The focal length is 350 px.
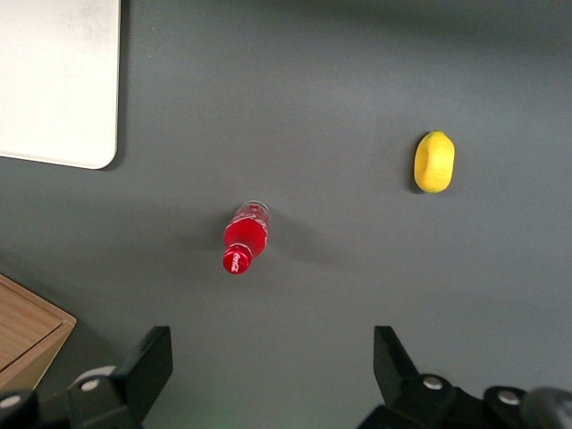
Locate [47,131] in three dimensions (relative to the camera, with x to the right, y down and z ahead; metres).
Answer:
(-0.352, -0.121, 0.495)

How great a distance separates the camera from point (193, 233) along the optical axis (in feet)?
1.752

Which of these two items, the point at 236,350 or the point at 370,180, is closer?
the point at 370,180

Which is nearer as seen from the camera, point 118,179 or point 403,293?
point 118,179

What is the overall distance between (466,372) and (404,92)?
0.485 m

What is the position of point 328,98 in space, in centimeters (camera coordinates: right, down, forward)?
(5.4, -16.5, 48.8)

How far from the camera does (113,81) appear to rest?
0.480m

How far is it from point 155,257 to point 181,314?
0.343 feet

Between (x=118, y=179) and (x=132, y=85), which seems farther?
(x=118, y=179)

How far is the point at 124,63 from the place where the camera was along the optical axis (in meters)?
0.475

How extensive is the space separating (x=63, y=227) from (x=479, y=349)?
2.340ft

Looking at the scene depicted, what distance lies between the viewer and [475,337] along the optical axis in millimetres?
581

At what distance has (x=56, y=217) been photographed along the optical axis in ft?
1.728

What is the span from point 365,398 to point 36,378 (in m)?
0.551

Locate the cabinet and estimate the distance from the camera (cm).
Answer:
(28, 331), 49.3 cm

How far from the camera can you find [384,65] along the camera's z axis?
47.8 cm

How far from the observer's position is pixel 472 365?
594 mm

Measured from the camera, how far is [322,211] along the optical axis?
1.727ft
